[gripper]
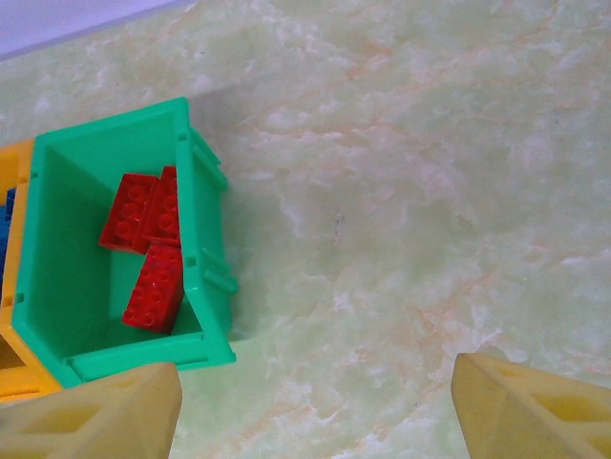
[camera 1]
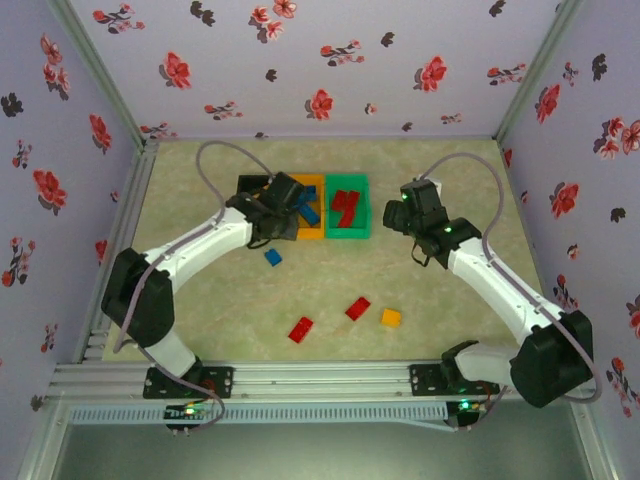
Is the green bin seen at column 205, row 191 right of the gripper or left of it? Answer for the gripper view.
left
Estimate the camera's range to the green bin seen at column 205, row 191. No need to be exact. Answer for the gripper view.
28 centimetres
